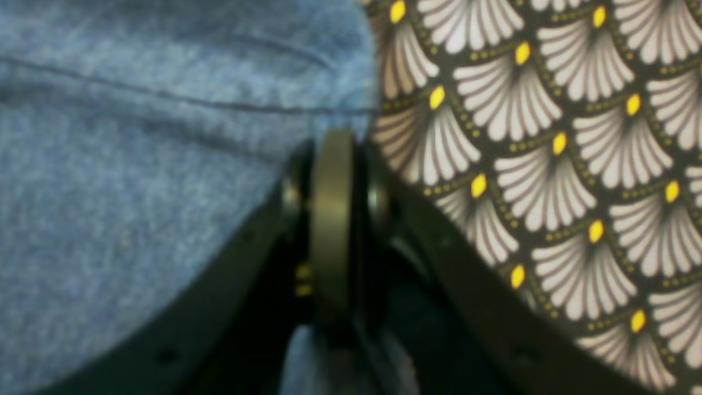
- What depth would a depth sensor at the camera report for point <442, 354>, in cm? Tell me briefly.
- Approximately 7.3cm.
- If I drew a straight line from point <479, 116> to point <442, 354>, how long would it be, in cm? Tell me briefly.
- Around 7.5cm, point to point.
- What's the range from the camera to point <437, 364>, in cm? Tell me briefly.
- Estimated at 7.6cm.
